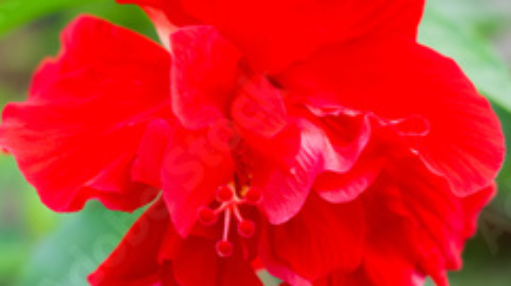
**Question:** distance camera the hibiscus petal @ 412,98
Roughly is fine. Tell me briefly.
**Answer:** 29 cm or so.

**Question:** I'd like the distance from the camera to point 363,34. Roughly is fine. Tell me briefly.
**Answer:** Roughly 30 cm.

**Question:** What depth does the camera see point 145,240 at? Roughly is fine. Tell me briefly.
**Answer:** I'd estimate 30 cm.

